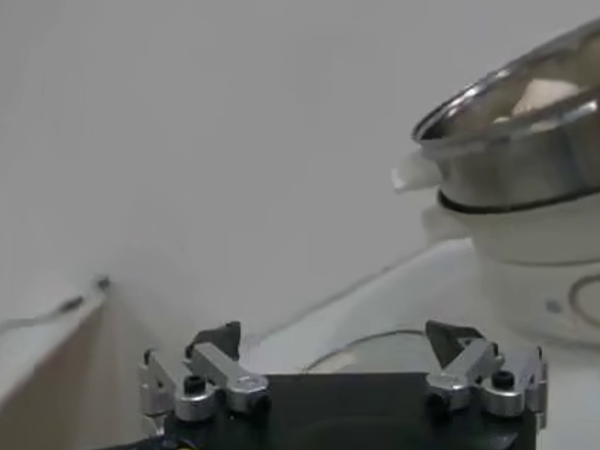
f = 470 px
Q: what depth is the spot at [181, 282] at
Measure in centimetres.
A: about 76.8 cm
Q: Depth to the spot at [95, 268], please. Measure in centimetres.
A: about 76.2 cm
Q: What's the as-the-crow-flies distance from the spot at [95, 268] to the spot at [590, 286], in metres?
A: about 0.692 m
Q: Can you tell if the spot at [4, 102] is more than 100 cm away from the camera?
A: no
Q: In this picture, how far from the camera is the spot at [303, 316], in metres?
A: about 0.778 m
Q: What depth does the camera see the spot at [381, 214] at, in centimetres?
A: about 74.3 cm
